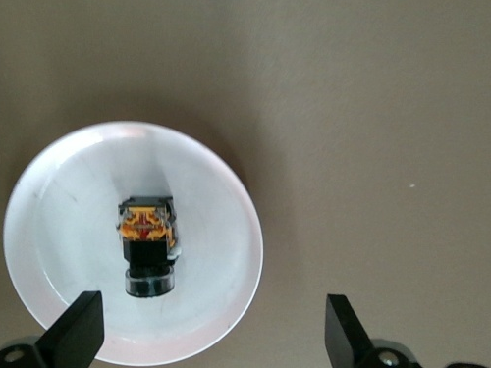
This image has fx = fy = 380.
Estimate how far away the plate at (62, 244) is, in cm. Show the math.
Physical size ≈ 18.5 cm
Edges: (22, 176), (246, 307)
Size in pixels = √((246 - 22)² + (307 - 176)²) = 259 px
Distance = focal length · physical size / size in pixels = 380 · 18.5 / 259 = 27.1 cm
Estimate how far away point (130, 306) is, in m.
0.293
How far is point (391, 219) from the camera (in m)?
0.285
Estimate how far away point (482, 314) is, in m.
0.301
